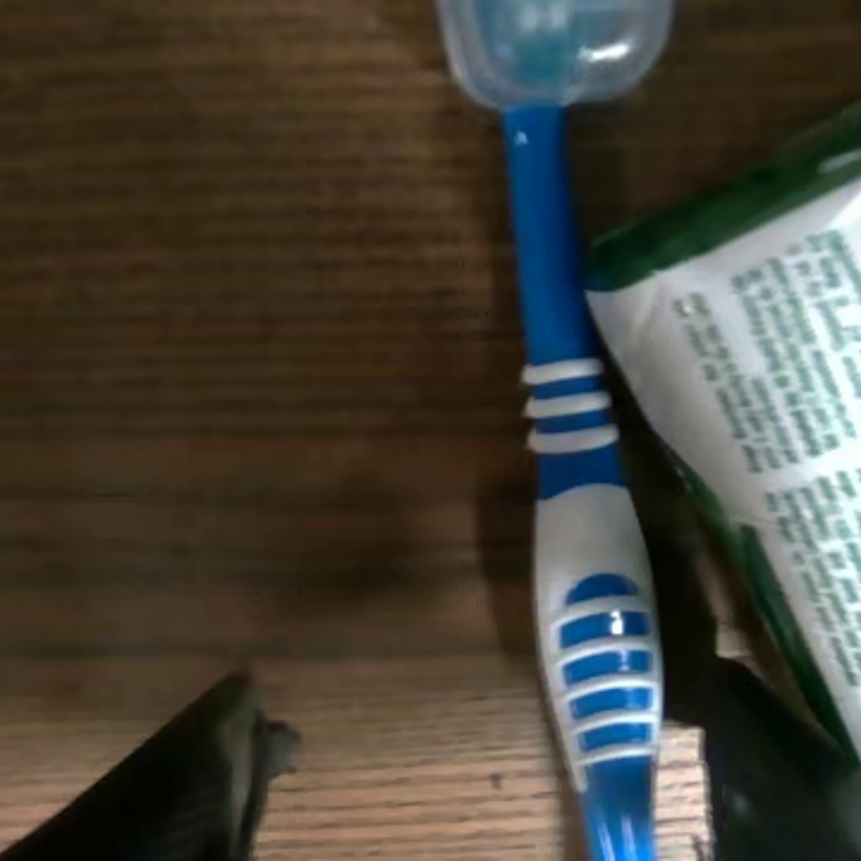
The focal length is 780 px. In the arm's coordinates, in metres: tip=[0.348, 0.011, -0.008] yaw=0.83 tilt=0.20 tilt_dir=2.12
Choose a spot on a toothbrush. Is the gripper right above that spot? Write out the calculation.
Toothbrush: at (546, 56)
Where the gripper would land: (449, 692)
Error right in the picture ≈ 0.009 m
Error up in the picture ≈ 0.073 m
Picture right, in the arm's axes = (cos(yaw), sin(yaw)) = (cos(0.83), sin(0.83)) = (0.675, 0.738)
Picture up, in the arm's axes = (-sin(yaw), cos(yaw)) = (-0.738, 0.675)
Move = error right × picture right + error up × picture up = 0.009 × (0.675, 0.738) + 0.073 × (-0.738, 0.675) = (-0.048, 0.056) m
New position = tip + move = (0.348, 0.011) + (-0.048, 0.056) = (0.300, 0.067) m
Length of the move = √((-0.048)² + 0.056²) = 0.074 m
Lined up (within 0.02 m)? 0.074 ≥ 0.02, so no
